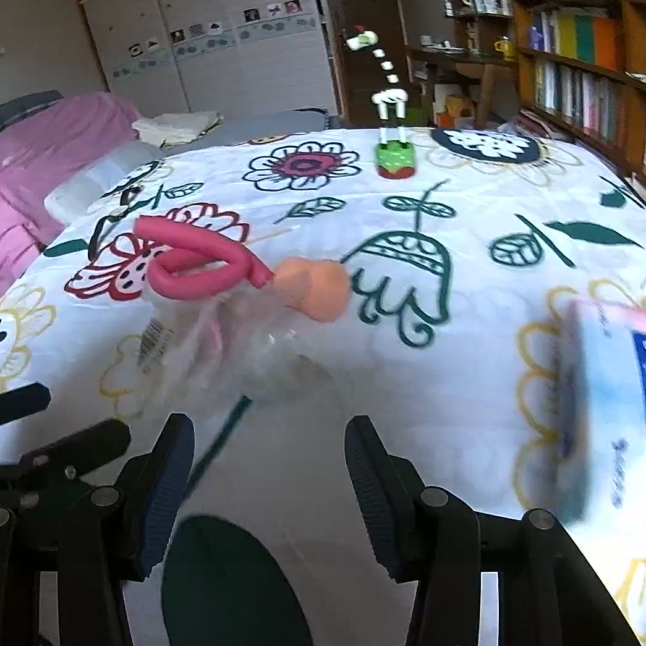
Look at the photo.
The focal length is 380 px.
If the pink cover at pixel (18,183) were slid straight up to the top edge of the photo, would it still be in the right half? no
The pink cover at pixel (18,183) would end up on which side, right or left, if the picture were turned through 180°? right
